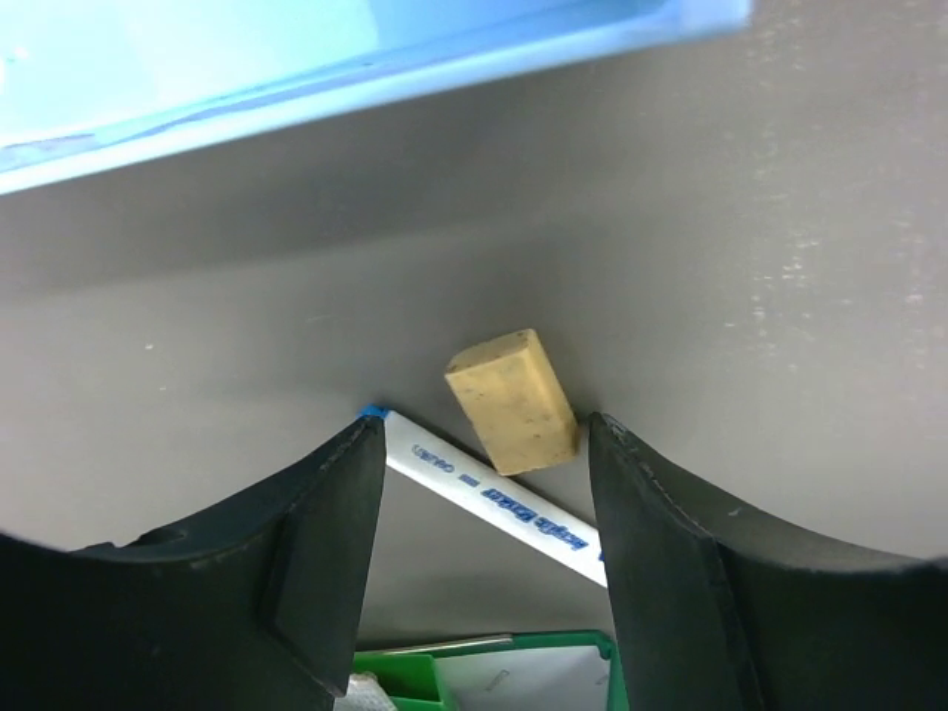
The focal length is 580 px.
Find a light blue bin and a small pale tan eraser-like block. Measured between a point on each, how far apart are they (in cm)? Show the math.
Light blue bin: pixel (110, 82), depth ≈ 12.7 cm
Small pale tan eraser-like block: pixel (505, 384), depth ≈ 13.6 cm
Gap across the image ≈ 11.1 cm
Depth gap = 13.6 − 12.7 = 0.9 cm
Distance = √(gap across the image² + depth gap²) = √(11.1² + 0.9²) = 11.1 cm
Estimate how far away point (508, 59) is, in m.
0.111
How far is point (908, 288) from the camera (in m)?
0.118
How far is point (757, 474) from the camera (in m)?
0.147
